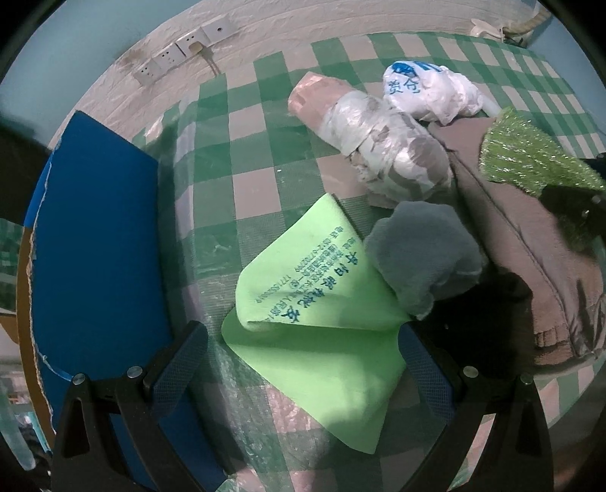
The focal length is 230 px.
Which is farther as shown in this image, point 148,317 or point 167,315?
point 167,315

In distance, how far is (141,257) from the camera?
146 millimetres

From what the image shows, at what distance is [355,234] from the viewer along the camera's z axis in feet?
0.435

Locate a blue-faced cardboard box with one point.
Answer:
(94, 243)

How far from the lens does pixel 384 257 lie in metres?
0.098

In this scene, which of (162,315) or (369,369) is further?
(162,315)

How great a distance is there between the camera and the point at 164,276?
161 millimetres

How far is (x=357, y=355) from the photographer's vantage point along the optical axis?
116 millimetres

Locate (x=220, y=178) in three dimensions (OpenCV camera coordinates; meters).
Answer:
(-0.058, -0.055, 0.152)

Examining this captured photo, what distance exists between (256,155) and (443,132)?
0.455 ft

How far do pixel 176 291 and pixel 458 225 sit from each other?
182 mm

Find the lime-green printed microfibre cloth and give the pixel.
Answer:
(314, 326)

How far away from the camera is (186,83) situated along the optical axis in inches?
20.93

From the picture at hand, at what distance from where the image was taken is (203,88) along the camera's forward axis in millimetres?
174

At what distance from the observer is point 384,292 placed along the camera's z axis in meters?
0.116

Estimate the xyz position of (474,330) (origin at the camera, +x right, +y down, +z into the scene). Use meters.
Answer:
(0.085, 0.038, 0.087)

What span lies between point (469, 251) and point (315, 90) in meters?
0.131

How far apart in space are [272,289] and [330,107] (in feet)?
0.352

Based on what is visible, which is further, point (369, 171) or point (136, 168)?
point (136, 168)
